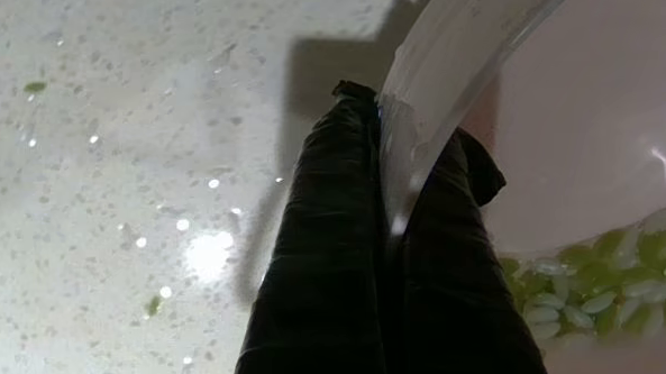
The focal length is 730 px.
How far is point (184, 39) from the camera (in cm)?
31.3
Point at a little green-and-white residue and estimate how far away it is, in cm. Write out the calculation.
Location: (628, 281)
Edges: (621, 228), (656, 329)
Size in the image = √((656 - 621)² + (329 - 228)²) = 107 px
Real size ≈ 2.5 cm
Distance = focal length · real size / size in the image = 730 · 2.5 / 107 = 17.1 cm
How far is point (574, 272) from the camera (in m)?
0.172
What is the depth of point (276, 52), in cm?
31.5
